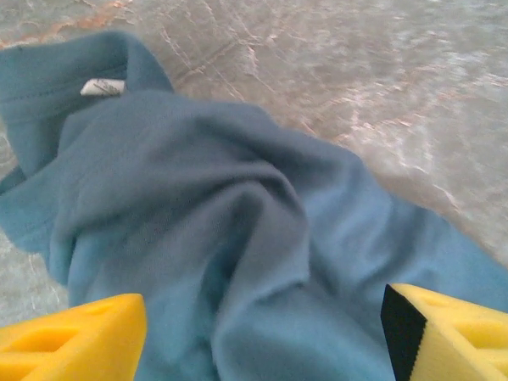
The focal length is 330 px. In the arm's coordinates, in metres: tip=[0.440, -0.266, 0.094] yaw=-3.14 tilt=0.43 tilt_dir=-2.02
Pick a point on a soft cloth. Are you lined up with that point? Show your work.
Soft cloth: pixel (259, 241)
Spot straight below the gripper: (252, 276)
Error right in the picture: about 0.004 m
Error up in the picture: about 0.012 m
Picture right, in the arm's axes = (cos(yaw), sin(yaw)) = (cos(-3.14), sin(-3.14)) = (-1.000, -0.002)
Picture up, in the arm's axes = (-sin(yaw), cos(yaw)) = (0.002, -1.000)
Move = error right * picture right + error up * picture up = 0.004 * (-1.000, -0.002) + 0.012 * (0.002, -1.000) = (-0.004, -0.012) m
Target = tip + move = (0.440, -0.266) + (-0.004, -0.012) = (0.436, -0.278) m
Distance to move = sqrt((-0.004)^2 + (-0.012)^2) = 0.013 m
Lined up (within 0.02 m)? 0.013 < 0.02, so yes
